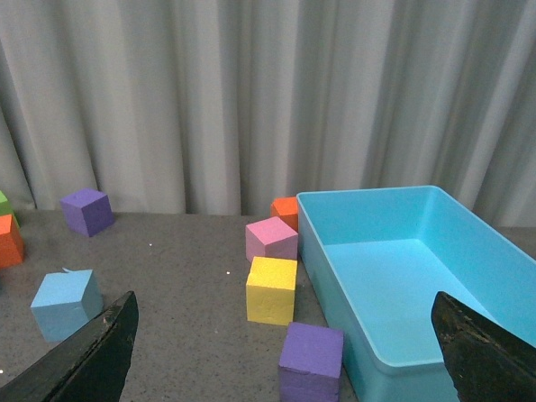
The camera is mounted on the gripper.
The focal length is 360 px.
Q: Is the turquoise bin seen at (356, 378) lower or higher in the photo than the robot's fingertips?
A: In the photo, the turquoise bin seen at (356, 378) appears lower than the robot's fingertips.
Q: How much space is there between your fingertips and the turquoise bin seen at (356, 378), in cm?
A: About 30.3 centimetres straight-line.
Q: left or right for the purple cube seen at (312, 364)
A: From what I can see, right.
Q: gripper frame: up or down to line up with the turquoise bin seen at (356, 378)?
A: Move down.
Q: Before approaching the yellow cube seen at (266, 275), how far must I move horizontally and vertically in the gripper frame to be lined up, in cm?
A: You'd move 1.3 centimetres right and 20.5 centimetres down.
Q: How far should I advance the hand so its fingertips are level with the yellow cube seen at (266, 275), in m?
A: 0.268 metres from the fingertips.
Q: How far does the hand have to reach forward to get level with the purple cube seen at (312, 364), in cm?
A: 14.5 centimetres in the pointing direction.
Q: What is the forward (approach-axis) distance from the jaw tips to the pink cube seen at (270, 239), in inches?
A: Something like 13.9 inches.
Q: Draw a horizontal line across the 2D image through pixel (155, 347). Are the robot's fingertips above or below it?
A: In the 2D image, the robot's fingertips are above pixel (155, 347).
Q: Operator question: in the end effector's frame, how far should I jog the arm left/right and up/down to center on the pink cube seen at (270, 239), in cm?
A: The gripper should go 2.3 centimetres right and 20.8 centimetres down.
